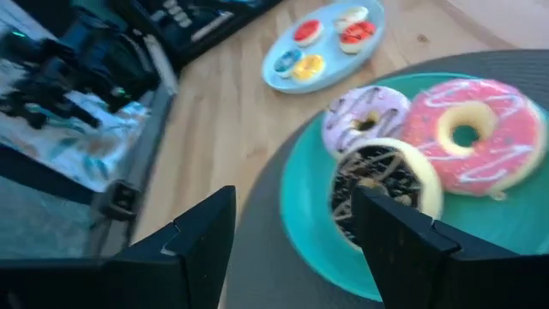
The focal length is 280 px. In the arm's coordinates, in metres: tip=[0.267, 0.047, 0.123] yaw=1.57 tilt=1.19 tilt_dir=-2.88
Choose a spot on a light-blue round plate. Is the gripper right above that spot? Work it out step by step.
Light-blue round plate: pixel (508, 222)
Going straight down, the gripper lands at: (397, 292)
Offset right in the picture ≈ 0.077 m
Offset up in the picture ≈ 0.026 m
Picture right, in the arm's axes = (cos(yaw), sin(yaw)) = (cos(1.57), sin(1.57)) = (0.001, 1.000)
Picture up, in the arm's axes = (-sin(yaw), cos(yaw)) = (-1.000, 0.001)
Move = offset right × picture right + offset up × picture up = 0.077 × (0.001, 1.000) + 0.026 × (-1.000, 0.001) = (-0.026, 0.077) m
New position = tip + move = (0.267, 0.047) + (-0.026, 0.077) = (0.241, 0.124) m
Distance to move = √((-0.026)² + 0.077²) = 0.081 m
Lined up (within 0.02 m)? 0.081 ≥ 0.02, so no
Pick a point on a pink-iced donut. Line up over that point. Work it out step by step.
Pink-iced donut: pixel (481, 168)
Going straight down, the gripper lands at: (397, 292)
Offset right in the picture ≈ 0.077 m
Offset up in the picture ≈ 0.052 m
Picture right, in the arm's axes = (cos(yaw), sin(yaw)) = (cos(1.57), sin(1.57)) = (0.001, 1.000)
Picture up, in the arm's axes = (-sin(yaw), cos(yaw)) = (-1.000, 0.001)
Move = offset right × picture right + offset up × picture up = 0.077 × (0.001, 1.000) + 0.052 × (-1.000, 0.001) = (-0.052, 0.077) m
New position = tip + move = (0.267, 0.047) + (-0.052, 0.077) = (0.215, 0.124) m
Distance to move = √((-0.052)² + 0.077²) = 0.093 m
Already lined up (within 0.02 m)? 0.093 ≥ 0.02, so no
